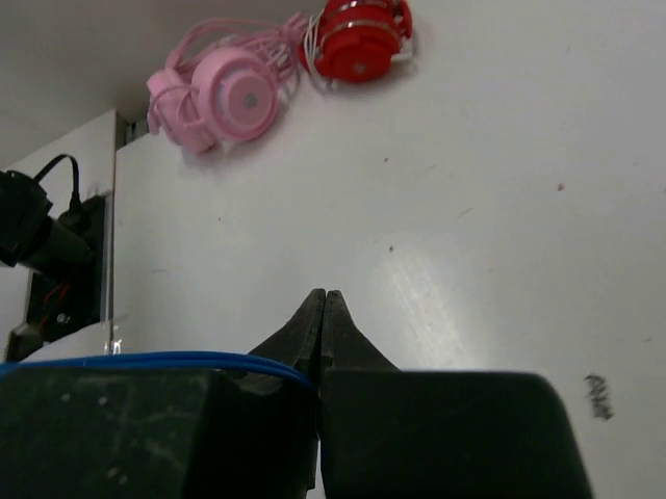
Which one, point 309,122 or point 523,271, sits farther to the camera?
point 309,122

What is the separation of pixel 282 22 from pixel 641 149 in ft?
1.713

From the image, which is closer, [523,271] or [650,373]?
[650,373]

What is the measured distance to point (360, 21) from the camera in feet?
1.451

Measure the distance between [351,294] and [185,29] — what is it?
499mm

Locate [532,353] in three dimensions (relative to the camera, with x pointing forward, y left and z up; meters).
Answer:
(0.293, -0.137, -0.078)

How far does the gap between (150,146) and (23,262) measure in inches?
9.13

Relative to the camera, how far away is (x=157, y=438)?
0.030 metres

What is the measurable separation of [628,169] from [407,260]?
0.649 ft

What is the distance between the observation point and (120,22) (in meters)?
0.572

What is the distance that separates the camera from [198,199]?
19.53 inches

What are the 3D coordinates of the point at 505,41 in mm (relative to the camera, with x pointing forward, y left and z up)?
(459, -185, 233)

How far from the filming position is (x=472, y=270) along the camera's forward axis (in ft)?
1.110

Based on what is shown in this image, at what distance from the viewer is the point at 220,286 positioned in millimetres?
418

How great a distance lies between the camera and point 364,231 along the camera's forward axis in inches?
15.48

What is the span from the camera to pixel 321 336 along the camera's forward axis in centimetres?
9.9

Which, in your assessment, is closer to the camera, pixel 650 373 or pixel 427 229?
pixel 650 373
